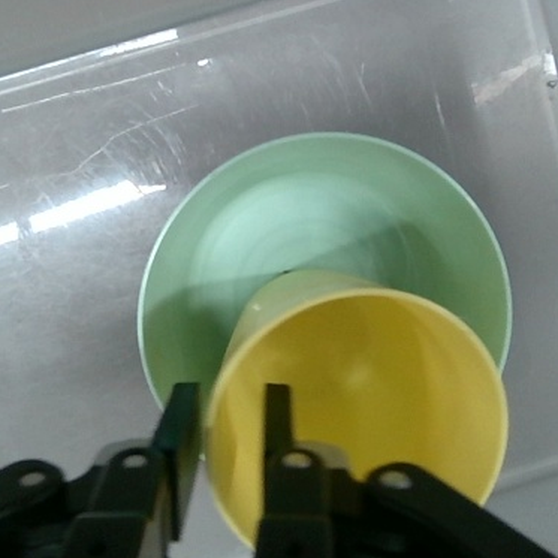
Prompt: Exercise: find the lateral displacement from the fingertips to the cup.
A: 5.0 cm to the left
B: 5.0 cm to the right
Response: B

Prompt: If I'm the end effector, what's the offset to the bowl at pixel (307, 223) from my fingertips?
A: 2.6 cm to the left, 5.6 cm down, 7.1 cm forward
B: 2.6 cm to the right, 5.6 cm up, 7.1 cm forward
C: 2.6 cm to the left, 5.6 cm up, 7.1 cm forward
D: 2.6 cm to the right, 5.6 cm down, 7.1 cm forward
Response: B

